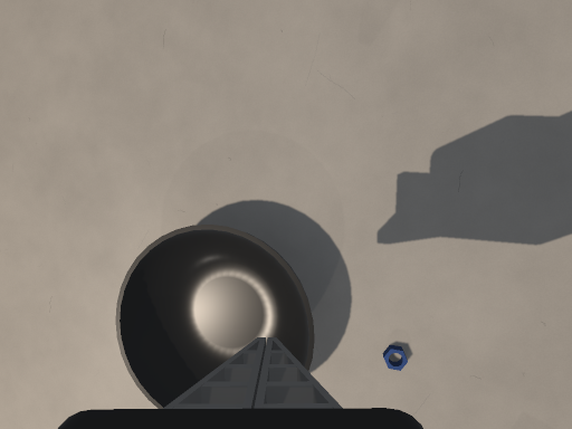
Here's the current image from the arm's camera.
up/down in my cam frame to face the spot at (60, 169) Up in the wrist-cam view.
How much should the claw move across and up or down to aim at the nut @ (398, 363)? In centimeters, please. 7.9 cm to the right and 4.8 cm down, then it's aligned.
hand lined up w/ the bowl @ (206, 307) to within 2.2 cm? No
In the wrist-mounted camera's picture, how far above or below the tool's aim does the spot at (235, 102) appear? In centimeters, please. You need 12.1 cm up.
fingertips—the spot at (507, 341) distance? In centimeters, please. My estimate: 15.9 cm.
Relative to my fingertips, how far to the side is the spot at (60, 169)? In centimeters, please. Looks like 16.6 cm to the left.
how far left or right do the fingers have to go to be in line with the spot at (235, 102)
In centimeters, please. 2.8 cm to the left, roughly.
